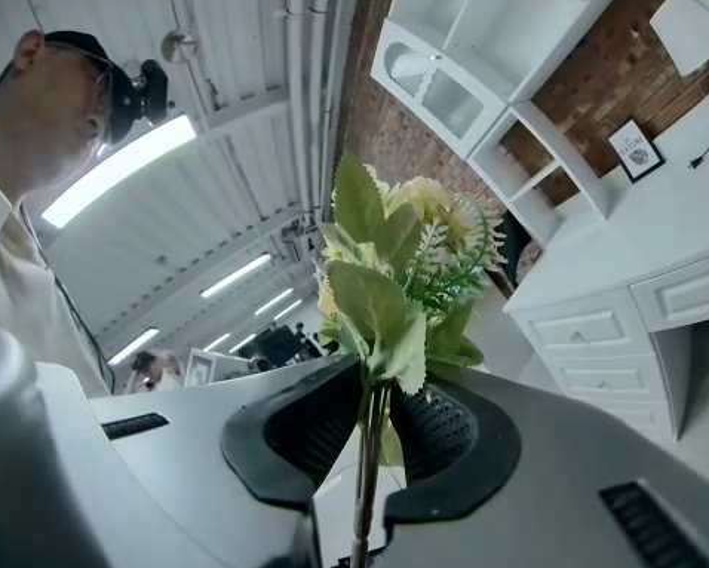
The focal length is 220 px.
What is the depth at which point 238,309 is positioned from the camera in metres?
3.877

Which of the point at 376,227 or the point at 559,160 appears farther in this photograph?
the point at 559,160

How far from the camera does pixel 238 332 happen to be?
13.488ft

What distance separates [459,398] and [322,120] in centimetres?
215.9

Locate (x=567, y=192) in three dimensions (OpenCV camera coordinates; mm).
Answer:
(942, -376, 683)

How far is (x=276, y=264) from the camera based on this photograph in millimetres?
4025

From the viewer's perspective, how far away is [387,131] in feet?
4.473

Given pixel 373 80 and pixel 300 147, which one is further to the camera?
pixel 300 147

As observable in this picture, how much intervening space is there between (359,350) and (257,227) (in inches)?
136.19

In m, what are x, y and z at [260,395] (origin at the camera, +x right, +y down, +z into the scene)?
(-0.034, 0.041, 0.077)

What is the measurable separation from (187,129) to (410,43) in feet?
4.384

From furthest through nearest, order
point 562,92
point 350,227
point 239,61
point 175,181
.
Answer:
point 175,181 > point 239,61 > point 562,92 > point 350,227

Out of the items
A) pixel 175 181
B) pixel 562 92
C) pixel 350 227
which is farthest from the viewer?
pixel 175 181

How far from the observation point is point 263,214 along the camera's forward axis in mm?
3041

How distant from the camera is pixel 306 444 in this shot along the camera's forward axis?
79mm

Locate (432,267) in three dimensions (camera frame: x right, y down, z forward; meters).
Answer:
(0.038, -0.007, 0.104)

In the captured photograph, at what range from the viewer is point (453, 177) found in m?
1.183

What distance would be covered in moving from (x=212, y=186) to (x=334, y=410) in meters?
2.638

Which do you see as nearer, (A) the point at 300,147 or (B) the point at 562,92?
(B) the point at 562,92

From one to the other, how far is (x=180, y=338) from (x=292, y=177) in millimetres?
3399

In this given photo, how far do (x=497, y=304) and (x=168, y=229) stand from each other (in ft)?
10.442

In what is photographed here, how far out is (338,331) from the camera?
0.365 feet

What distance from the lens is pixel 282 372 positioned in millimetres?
92
